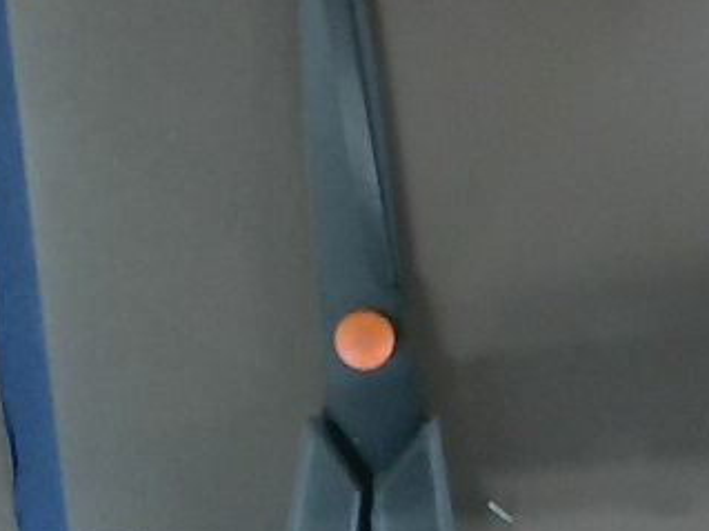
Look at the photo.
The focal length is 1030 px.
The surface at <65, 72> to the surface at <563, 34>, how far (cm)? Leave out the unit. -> 8.6
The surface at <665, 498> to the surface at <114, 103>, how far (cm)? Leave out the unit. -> 11.9
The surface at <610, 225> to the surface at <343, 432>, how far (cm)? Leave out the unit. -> 5.9
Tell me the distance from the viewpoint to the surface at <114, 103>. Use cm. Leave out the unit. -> 17.8
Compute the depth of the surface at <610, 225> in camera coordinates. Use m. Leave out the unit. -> 0.174
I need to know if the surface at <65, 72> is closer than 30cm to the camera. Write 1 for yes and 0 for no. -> 1
